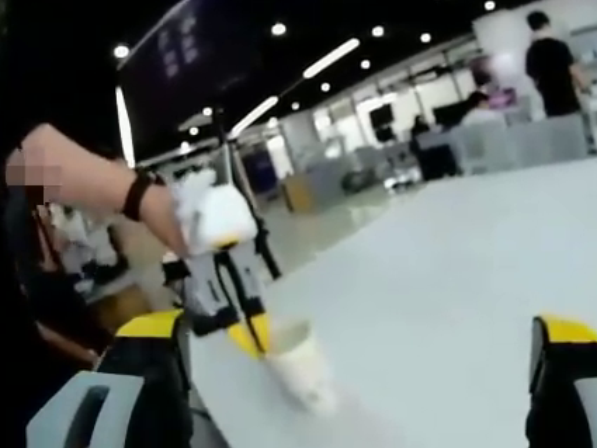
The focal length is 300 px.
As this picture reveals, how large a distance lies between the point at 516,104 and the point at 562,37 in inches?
93.04

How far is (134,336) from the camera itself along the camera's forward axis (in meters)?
0.091

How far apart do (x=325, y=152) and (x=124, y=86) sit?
490.4 centimetres

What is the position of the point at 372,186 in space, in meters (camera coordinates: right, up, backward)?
(1.432, 0.728, -5.591)

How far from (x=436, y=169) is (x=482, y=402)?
4796 millimetres

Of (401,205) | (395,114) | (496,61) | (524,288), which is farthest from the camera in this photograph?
(395,114)

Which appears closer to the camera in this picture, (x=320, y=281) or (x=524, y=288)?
(x=524, y=288)

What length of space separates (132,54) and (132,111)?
0.664 feet

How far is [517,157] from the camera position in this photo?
922 mm

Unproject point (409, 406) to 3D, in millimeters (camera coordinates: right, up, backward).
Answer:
(112, -213, -276)

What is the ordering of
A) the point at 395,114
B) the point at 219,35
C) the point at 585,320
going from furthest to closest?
the point at 395,114 → the point at 219,35 → the point at 585,320

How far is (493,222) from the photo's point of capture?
0.614m

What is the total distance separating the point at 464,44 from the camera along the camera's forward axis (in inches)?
162.21

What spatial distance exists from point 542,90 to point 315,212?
174.36 inches

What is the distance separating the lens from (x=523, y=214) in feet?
1.873

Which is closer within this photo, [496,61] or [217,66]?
[217,66]

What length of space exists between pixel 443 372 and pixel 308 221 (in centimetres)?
501.0

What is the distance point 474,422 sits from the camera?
211mm

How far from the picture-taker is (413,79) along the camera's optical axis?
15.996 ft

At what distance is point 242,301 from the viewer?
338 mm

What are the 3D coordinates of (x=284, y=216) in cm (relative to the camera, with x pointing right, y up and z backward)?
(-28.1, 13.6, -597.3)

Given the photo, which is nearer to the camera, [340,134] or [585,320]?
[585,320]

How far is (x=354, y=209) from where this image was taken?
488.9cm
